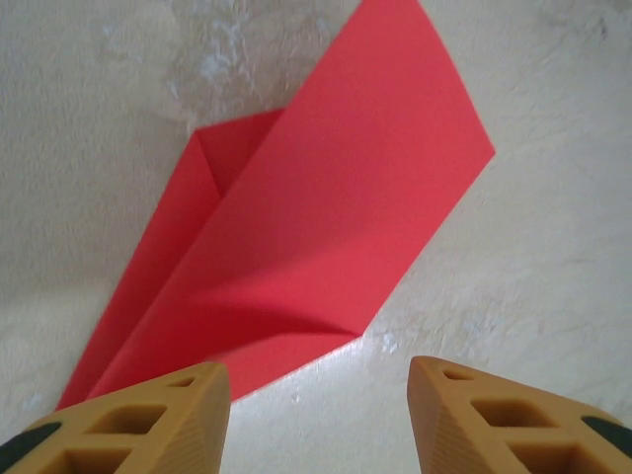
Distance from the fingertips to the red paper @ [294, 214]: 5cm.
